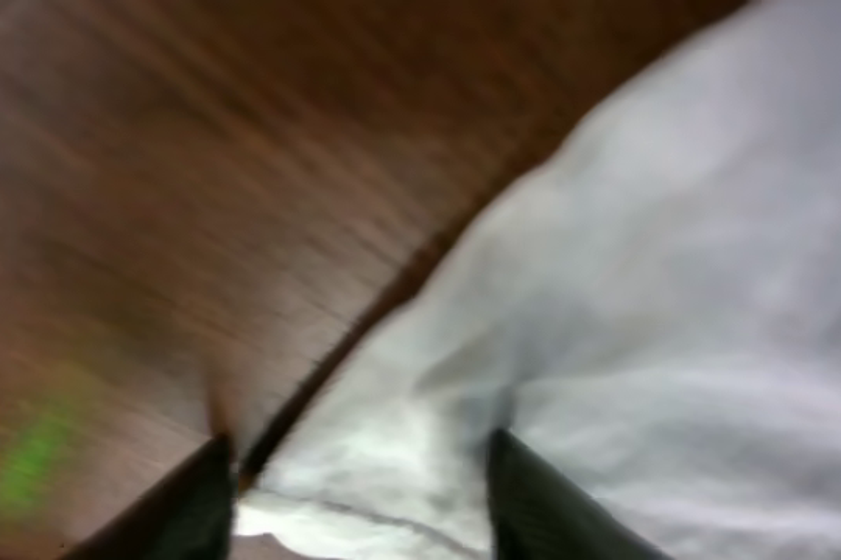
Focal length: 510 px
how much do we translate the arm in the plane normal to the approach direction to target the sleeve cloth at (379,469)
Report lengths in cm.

0.5 right / 0.3 down

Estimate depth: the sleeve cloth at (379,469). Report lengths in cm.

9.7

